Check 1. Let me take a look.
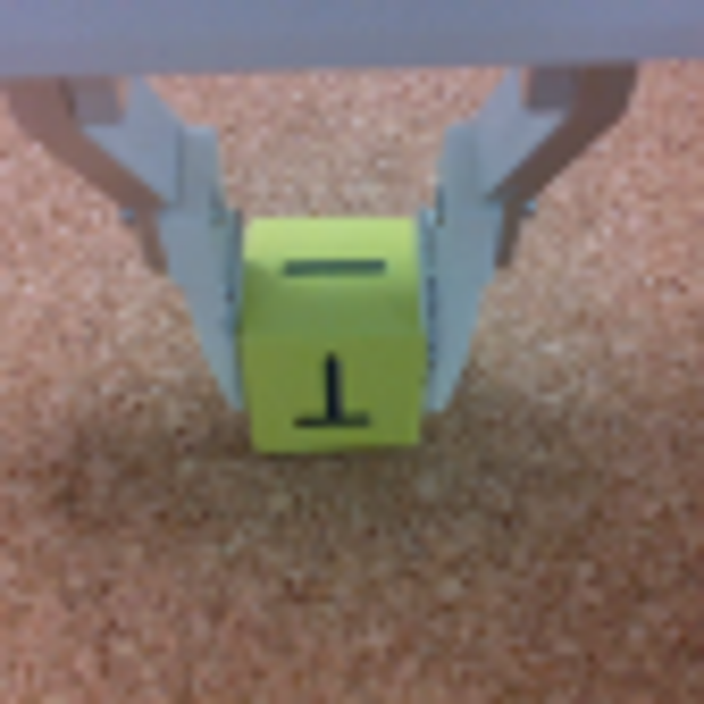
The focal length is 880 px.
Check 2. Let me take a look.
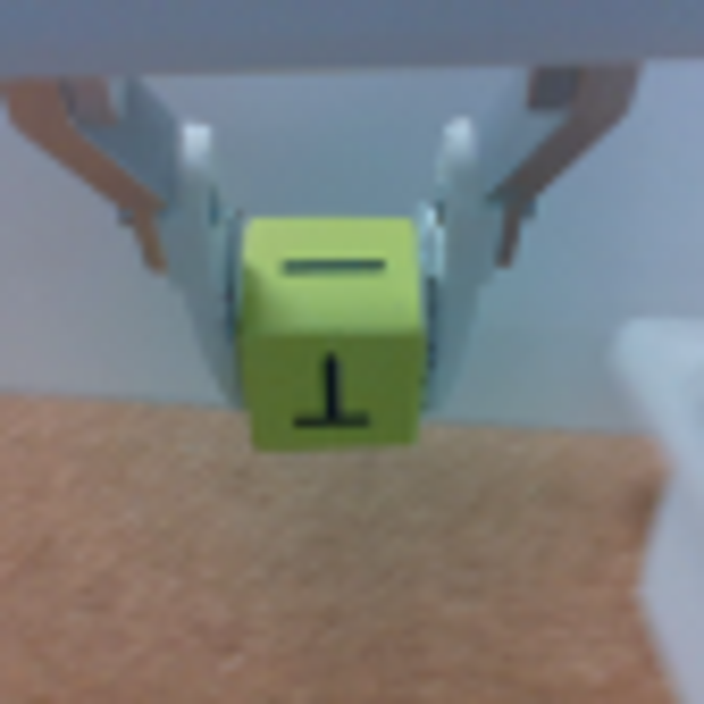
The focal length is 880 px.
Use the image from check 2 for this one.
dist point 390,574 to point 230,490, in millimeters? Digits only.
83

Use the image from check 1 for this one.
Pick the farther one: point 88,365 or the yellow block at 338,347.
point 88,365

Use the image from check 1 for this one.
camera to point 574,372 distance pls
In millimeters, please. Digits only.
201

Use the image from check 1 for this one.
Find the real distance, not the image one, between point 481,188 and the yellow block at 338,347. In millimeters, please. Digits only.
42

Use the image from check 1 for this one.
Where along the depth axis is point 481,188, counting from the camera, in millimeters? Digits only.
143

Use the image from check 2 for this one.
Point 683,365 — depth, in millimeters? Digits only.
369

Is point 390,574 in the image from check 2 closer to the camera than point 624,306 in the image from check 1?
No

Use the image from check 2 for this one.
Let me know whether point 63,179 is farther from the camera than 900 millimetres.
No

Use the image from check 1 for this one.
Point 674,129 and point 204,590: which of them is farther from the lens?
point 674,129

